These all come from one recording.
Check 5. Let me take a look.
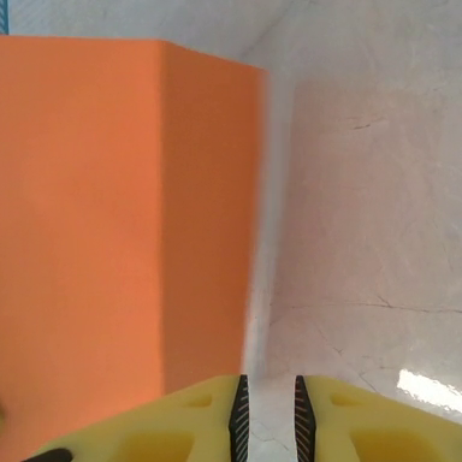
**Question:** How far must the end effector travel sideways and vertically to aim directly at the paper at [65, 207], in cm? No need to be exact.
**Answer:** The move is 7cm to the left and 1cm up.

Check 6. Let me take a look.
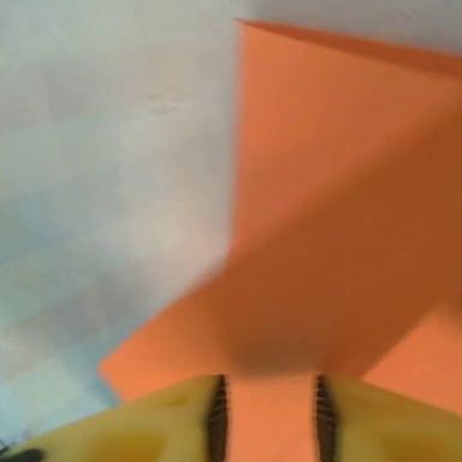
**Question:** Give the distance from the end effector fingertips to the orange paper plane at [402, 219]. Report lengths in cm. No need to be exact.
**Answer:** Around 4cm, I'd say.

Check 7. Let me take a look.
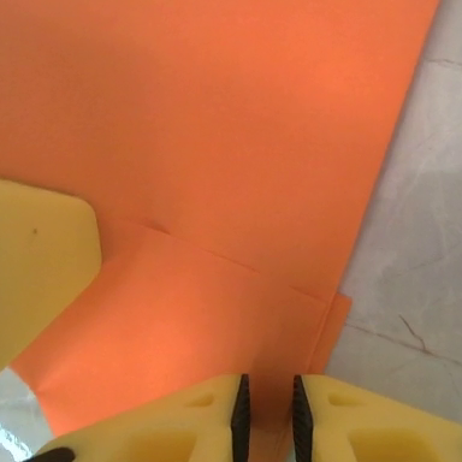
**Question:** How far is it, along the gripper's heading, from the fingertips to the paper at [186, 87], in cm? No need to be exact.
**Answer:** Approx. 3cm.

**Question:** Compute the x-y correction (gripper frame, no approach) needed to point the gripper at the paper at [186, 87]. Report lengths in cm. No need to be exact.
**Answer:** Translate 2cm to the left and 5cm up.

